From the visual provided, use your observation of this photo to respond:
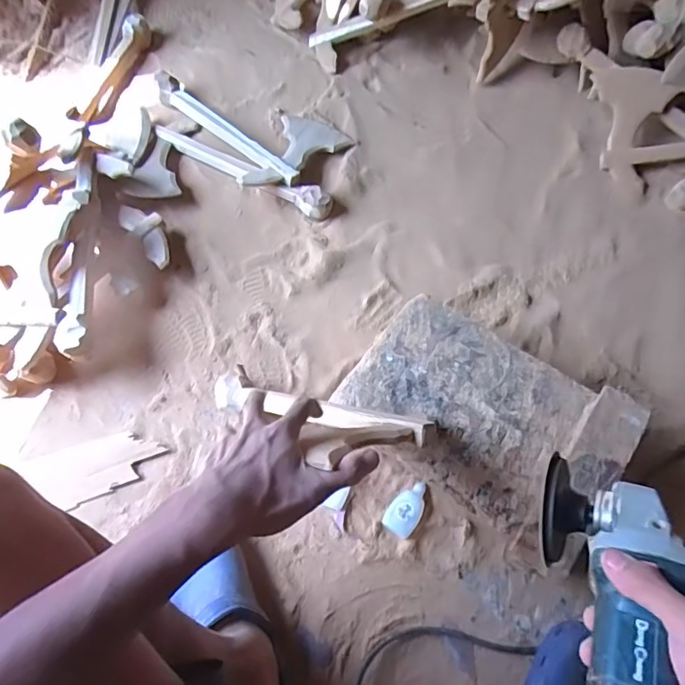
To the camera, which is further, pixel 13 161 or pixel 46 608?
pixel 13 161

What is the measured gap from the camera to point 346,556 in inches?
27.60

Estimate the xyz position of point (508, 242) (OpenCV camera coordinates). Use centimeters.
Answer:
(29.2, -17.6, 89.2)

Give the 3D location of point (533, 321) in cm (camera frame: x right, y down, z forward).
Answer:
(31.5, -3.4, 83.6)

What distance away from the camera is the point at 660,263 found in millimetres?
861

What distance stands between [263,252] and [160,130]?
31.6 centimetres

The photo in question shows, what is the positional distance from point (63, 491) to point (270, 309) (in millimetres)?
419

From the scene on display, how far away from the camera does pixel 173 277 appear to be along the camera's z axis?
0.855 meters

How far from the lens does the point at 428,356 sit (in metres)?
0.653

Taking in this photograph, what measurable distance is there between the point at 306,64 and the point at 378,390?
2.468ft

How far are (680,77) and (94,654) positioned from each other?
1062 millimetres

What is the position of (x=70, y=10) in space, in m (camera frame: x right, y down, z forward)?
(-0.596, -0.728, 1.109)

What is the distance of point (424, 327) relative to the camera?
670mm

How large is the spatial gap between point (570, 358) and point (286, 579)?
543 mm

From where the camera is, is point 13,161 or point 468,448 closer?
point 468,448

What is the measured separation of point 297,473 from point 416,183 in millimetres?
698

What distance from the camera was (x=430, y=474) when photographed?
597mm

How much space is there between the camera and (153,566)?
12.36 inches

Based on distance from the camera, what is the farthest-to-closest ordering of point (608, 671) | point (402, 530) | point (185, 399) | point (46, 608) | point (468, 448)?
point (185, 399), point (402, 530), point (468, 448), point (608, 671), point (46, 608)

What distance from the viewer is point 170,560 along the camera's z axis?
1.049ft

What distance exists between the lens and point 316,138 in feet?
3.149

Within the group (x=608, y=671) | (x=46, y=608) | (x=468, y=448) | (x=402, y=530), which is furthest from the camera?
(x=402, y=530)

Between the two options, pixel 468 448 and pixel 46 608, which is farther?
pixel 468 448
